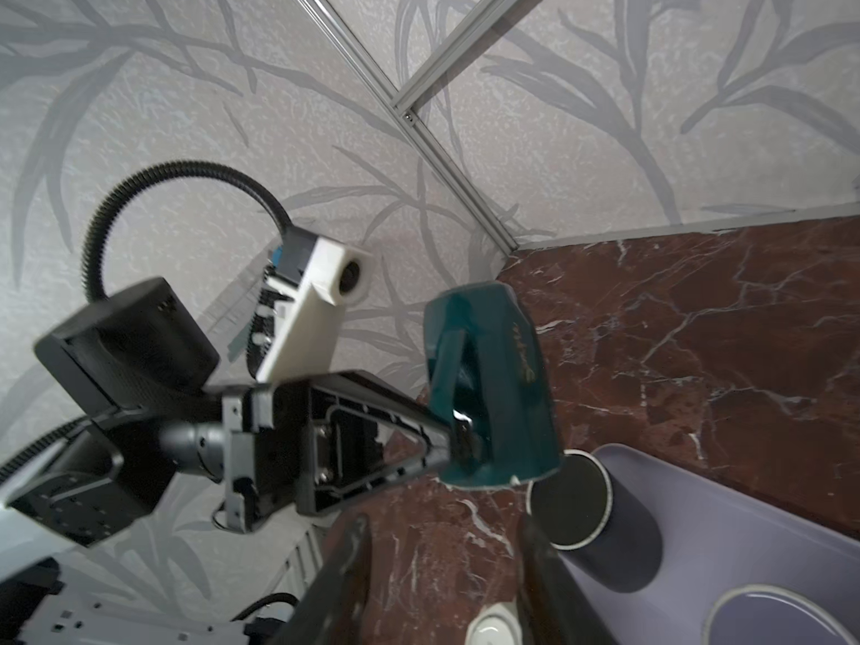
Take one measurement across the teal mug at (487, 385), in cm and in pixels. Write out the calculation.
Actual span ≈ 6.2 cm
Opposite edges: (428, 395), (546, 376)
Apparent span = √((546 - 428)² + (395 - 376)²) = 120 px
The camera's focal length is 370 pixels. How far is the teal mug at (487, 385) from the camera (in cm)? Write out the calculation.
Distance = focal length · actual span / apparent span = 370 · 6.2 / 120 = 19.1 cm
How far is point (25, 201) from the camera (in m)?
0.54
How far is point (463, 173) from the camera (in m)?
0.83
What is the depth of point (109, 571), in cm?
62.0
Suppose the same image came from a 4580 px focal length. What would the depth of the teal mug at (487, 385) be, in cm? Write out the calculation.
Distance = focal length · actual span / apparent span = 4580 · 6.2 / 120 = 236.6 cm
